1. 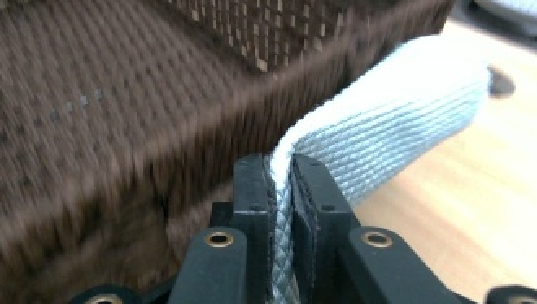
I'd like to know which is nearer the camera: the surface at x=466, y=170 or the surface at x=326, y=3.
That's the surface at x=326, y=3.
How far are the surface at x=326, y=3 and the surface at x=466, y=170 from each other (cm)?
Best guess: 14.9 cm.
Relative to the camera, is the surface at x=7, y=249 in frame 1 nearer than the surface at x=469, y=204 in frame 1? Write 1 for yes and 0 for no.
1
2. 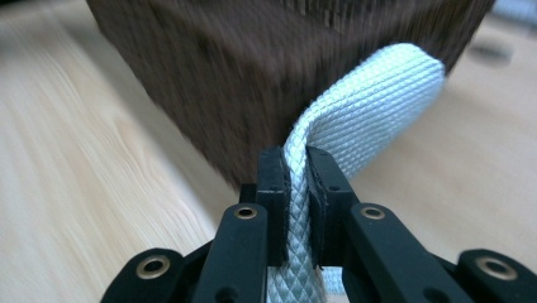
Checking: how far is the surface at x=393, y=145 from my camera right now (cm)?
I'd estimate 24.3 cm.
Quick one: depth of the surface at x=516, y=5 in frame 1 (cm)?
Roughly 160.2 cm.
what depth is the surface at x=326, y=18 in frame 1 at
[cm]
Approximately 22.1 cm.
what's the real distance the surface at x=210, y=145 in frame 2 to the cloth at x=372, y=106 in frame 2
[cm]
Best guess: 12.5 cm.
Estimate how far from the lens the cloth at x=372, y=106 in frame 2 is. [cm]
The depth is 12.2 cm.
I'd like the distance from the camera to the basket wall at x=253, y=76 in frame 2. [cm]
The camera is 9.5 cm from the basket wall at x=253, y=76 in frame 2.
